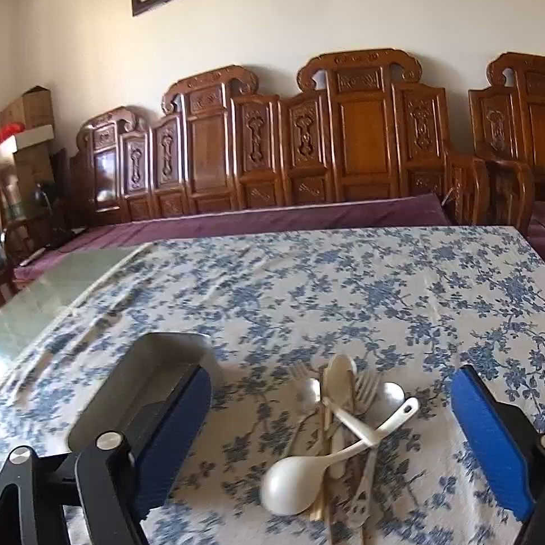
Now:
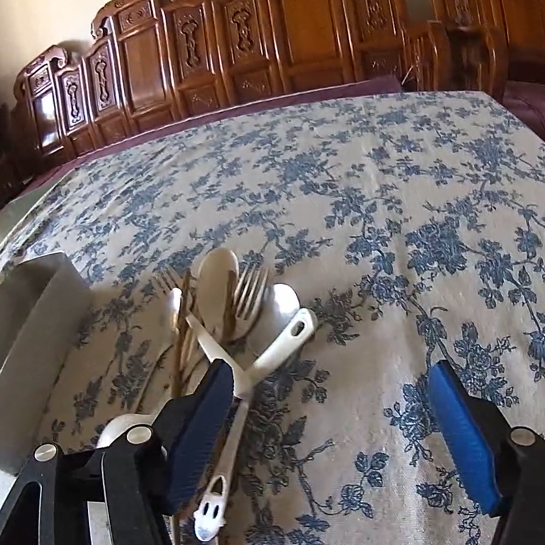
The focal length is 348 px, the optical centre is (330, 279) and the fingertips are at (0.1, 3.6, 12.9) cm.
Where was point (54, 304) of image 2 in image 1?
[204, 376]
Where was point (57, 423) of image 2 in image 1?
[206, 464]
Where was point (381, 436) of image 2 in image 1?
[452, 468]
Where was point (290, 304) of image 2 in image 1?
[399, 395]
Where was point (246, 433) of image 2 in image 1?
[376, 468]
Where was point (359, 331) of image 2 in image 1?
[436, 412]
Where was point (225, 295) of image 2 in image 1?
[348, 386]
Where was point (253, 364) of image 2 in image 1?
[378, 428]
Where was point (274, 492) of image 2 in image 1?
[393, 499]
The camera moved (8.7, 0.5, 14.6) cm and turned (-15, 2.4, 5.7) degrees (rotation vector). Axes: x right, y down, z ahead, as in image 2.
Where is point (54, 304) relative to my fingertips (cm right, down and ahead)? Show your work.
Same point in image 1: (204, 376)
Lens distortion: too large to triangulate
Depth by eye ~ 23.0 cm
Right of the camera ~ -23.9 cm
Down from the camera ~ 2.2 cm
Offset = (right, down, depth) - fingertips = (-23.9, 2.2, 23.0) - (0.1, 3.6, 12.9) = (-24.0, -1.4, 10.1) cm
Between the fingers? no
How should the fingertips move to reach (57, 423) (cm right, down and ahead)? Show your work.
Same point in image 1: (206, 464)
Lens distortion: too large to triangulate
Depth by eye ~ 18.9 cm
Right of the camera ~ -21.1 cm
Down from the camera ~ 11.1 cm
Offset = (right, down, depth) - fingertips = (-21.1, 11.1, 18.9) - (0.1, 3.6, 12.9) = (-21.2, 7.5, 6.0) cm
Between the fingers? no
